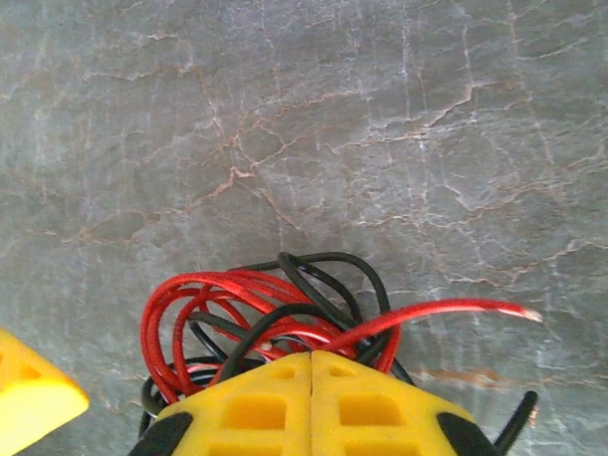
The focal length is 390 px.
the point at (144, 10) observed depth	21.9 centimeters.
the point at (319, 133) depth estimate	15.8 centimeters.
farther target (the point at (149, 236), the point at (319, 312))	The point at (149, 236).
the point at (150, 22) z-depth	21.7 centimeters.
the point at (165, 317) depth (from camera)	20.3 centimeters.
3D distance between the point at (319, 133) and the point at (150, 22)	13.3 centimeters.
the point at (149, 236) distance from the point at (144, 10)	12.8 centimeters.
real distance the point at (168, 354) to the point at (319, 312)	12.3 centimeters.
